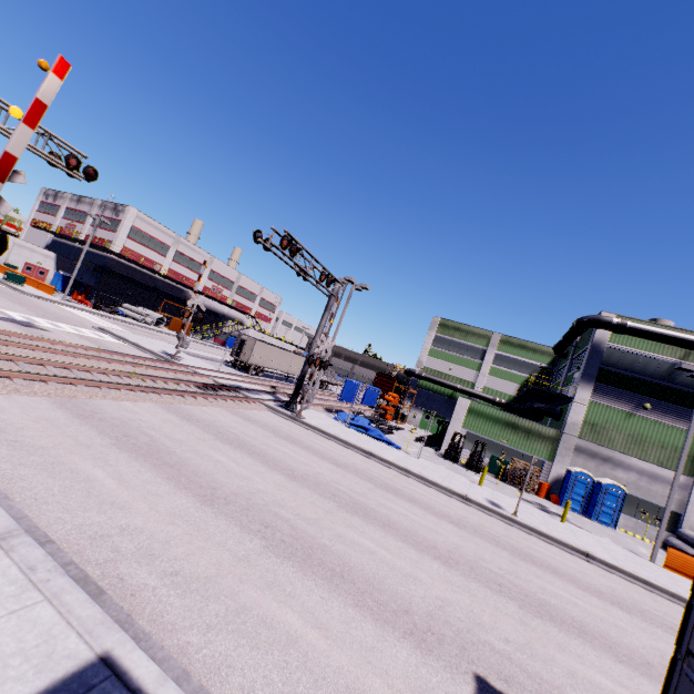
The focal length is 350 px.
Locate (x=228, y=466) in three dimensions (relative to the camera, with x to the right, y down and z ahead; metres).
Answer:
(-3.45, 3.50, 10.37)

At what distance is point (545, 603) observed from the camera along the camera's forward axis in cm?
909

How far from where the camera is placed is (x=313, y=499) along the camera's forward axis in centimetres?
1023

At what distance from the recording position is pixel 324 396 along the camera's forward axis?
40.3 meters

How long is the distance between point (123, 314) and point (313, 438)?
44.7 metres

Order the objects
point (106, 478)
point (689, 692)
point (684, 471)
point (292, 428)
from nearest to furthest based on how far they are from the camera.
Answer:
point (689, 692) < point (106, 478) < point (292, 428) < point (684, 471)

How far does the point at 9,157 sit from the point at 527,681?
44.5 ft

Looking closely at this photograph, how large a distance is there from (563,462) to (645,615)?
17.6 m

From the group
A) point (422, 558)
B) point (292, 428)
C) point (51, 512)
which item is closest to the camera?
point (51, 512)

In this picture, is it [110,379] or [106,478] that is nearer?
[106,478]

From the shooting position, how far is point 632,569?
48.0ft

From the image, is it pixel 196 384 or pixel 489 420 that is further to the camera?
pixel 489 420

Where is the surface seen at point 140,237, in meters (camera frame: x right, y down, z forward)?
(-30.97, -16.28, 53.09)

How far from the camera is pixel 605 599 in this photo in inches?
431

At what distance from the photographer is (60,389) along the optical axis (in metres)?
11.3

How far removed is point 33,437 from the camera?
7873 millimetres

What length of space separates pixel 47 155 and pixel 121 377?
1027 centimetres

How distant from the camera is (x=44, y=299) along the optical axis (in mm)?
34986

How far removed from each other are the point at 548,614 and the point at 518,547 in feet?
15.1

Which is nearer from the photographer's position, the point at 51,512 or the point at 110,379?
the point at 51,512

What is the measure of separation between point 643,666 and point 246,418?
1508 centimetres

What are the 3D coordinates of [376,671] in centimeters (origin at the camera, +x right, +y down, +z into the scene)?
(41, 454, 497)

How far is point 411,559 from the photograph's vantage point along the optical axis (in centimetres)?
878
